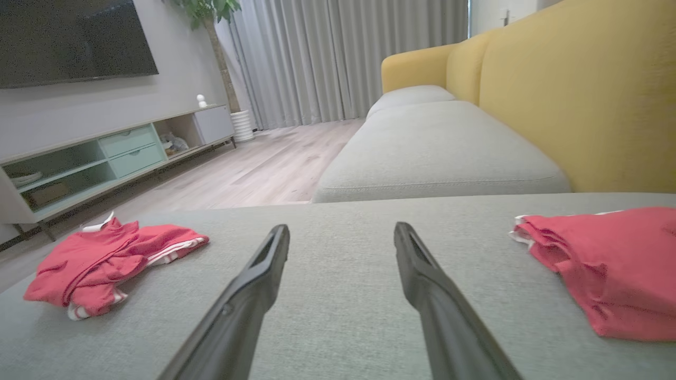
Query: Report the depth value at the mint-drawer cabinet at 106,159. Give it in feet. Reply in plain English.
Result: I'd estimate 5.6 feet.
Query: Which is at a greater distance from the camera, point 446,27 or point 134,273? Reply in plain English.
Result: Point 446,27, by depth.
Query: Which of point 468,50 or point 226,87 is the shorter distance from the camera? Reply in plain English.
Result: point 468,50
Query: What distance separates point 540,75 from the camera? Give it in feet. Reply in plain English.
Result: 2.2 feet or so.
